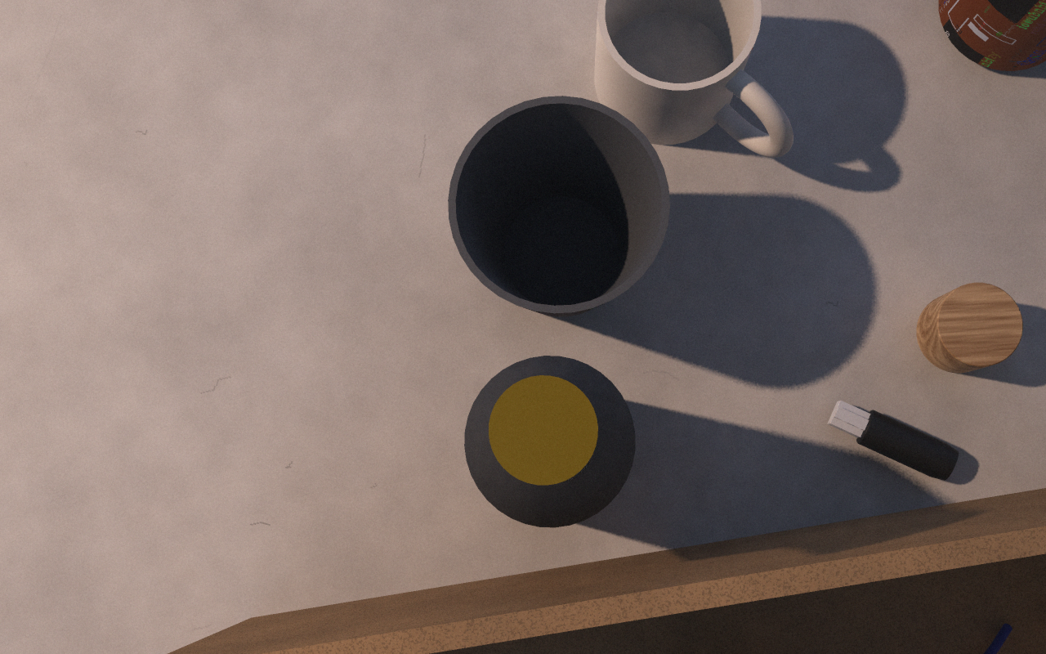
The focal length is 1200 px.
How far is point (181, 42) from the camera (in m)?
0.590
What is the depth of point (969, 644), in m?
0.536
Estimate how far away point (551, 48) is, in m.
0.582
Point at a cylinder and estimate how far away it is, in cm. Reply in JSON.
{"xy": [970, 328], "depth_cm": 52.4}
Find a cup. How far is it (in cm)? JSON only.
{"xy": [559, 204], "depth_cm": 56.8}
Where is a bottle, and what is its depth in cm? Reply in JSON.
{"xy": [549, 441], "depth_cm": 32.8}
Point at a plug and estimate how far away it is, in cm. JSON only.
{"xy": [896, 440], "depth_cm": 53.7}
